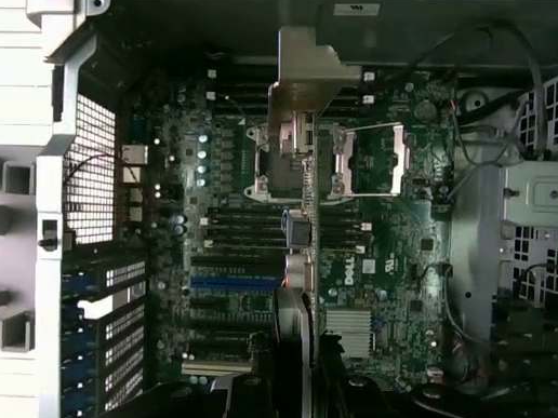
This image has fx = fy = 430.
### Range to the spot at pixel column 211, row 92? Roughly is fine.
0.39 metres.

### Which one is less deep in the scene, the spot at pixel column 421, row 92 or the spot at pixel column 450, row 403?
The spot at pixel column 450, row 403.

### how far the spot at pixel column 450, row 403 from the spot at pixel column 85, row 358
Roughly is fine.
0.28 metres.

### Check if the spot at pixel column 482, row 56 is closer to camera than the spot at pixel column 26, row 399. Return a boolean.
True

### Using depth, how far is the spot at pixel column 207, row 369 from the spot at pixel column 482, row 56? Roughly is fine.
0.37 metres.

